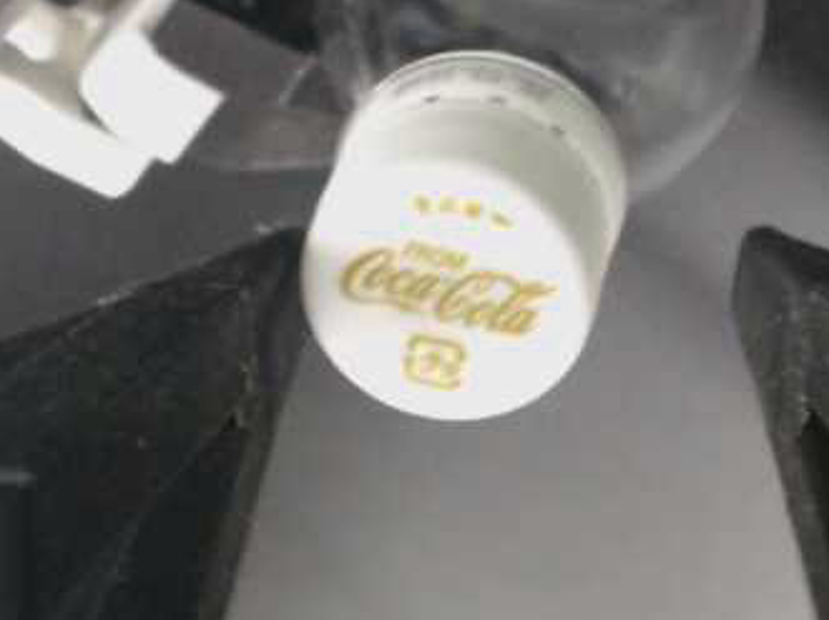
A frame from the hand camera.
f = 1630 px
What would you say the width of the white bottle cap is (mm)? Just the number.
31

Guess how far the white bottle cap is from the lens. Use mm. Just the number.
166

